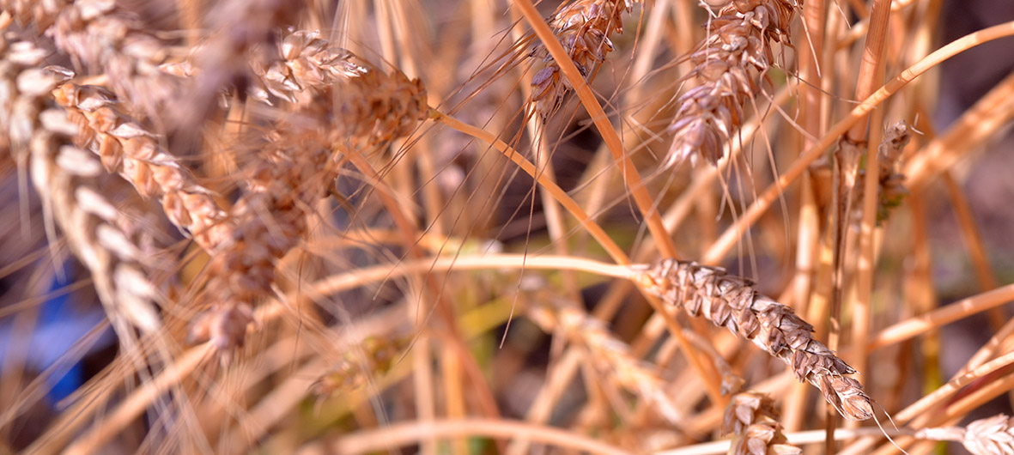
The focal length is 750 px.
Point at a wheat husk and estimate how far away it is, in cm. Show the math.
Pixel: (757, 326)
Endpoints: (644, 265), (871, 405)
Size in pixels = √((871 − 644)² + (405 − 265)²) = 267 px
Actual size ≈ 7.5 cm
Depth = focal length × actual size / size in pixels = 750 × 7.5 / 267 = 21.1 cm
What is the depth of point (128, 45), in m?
0.217
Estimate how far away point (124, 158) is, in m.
0.230
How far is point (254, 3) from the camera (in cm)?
15.3
